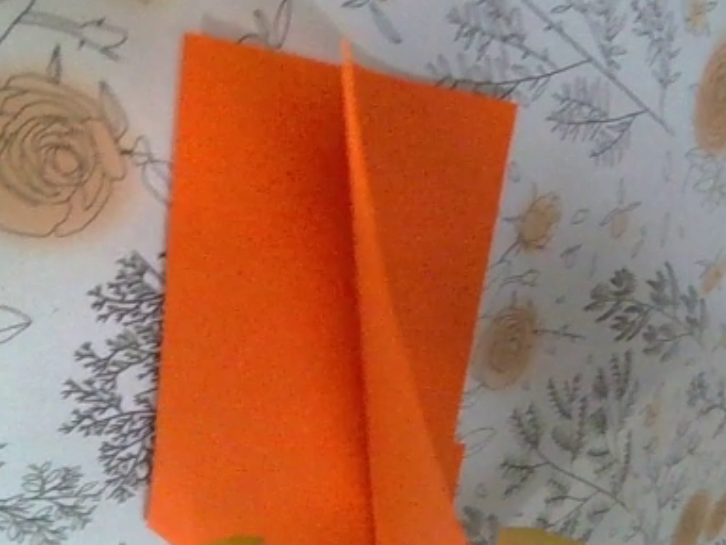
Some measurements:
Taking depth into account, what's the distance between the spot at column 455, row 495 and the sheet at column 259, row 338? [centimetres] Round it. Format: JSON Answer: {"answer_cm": 10}
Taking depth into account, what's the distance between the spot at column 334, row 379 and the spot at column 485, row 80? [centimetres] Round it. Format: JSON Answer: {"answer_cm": 9}
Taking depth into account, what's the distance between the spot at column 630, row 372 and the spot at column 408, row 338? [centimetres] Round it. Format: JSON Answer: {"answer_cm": 14}
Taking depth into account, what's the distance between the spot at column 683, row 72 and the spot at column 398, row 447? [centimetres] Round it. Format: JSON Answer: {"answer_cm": 17}
